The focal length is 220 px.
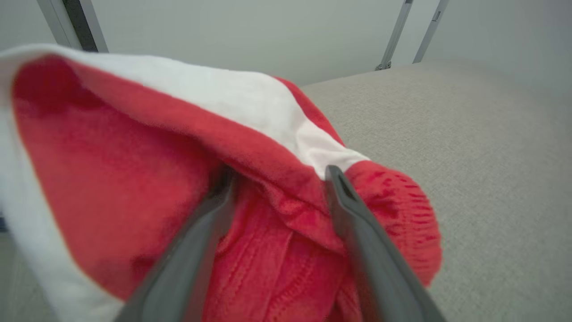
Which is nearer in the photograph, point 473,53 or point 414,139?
point 414,139

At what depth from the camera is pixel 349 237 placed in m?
0.08

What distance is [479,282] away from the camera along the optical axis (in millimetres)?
159

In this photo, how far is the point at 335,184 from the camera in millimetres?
92

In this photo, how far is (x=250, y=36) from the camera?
0.58 metres

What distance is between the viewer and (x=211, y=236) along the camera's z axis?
0.07m

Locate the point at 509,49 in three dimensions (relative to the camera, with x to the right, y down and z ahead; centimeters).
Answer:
(68.2, -33.0, 61.4)

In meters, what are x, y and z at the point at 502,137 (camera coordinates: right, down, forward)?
(0.327, -0.031, 0.311)

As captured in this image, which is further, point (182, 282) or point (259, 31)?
point (259, 31)

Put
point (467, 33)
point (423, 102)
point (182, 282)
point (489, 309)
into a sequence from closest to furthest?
1. point (182, 282)
2. point (489, 309)
3. point (423, 102)
4. point (467, 33)

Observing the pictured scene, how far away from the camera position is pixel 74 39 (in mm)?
387

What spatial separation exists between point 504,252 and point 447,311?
0.294 ft

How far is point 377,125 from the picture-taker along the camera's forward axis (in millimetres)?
303

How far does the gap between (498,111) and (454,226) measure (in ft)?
1.10

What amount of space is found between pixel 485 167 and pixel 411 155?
0.10 m

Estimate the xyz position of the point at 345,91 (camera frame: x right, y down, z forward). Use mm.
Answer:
(112, -122, 397)

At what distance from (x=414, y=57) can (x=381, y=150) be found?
0.91 meters

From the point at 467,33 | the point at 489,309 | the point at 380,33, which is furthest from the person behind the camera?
the point at 380,33

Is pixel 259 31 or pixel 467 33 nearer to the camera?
pixel 259 31

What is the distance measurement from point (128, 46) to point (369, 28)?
800 millimetres

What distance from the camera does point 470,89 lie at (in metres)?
0.45

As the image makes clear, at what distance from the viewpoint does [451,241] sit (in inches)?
7.15

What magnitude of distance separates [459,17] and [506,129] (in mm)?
626
